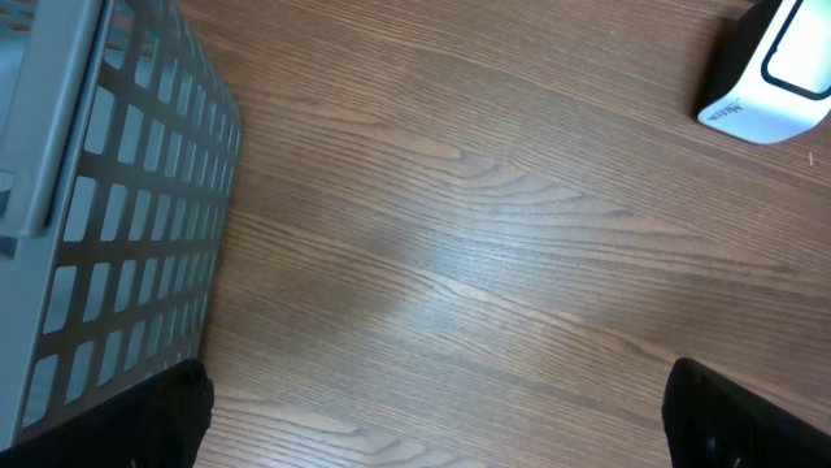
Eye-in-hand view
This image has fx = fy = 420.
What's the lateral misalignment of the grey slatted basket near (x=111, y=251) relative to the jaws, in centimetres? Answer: 13.5 centimetres left
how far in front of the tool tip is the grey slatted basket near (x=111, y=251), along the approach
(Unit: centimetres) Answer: roughly 9.1 centimetres
